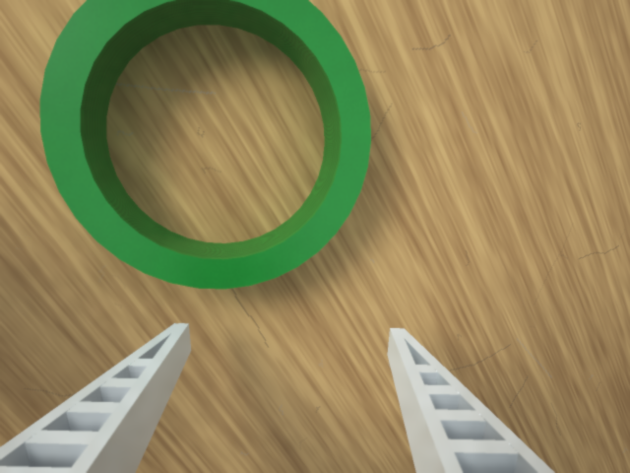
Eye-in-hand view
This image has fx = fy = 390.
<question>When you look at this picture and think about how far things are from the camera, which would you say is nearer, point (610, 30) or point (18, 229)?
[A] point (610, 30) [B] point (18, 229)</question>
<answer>[B] point (18, 229)</answer>
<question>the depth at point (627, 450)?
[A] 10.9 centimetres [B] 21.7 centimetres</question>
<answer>[B] 21.7 centimetres</answer>
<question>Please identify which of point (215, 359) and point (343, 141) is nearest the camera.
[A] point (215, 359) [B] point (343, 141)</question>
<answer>[B] point (343, 141)</answer>
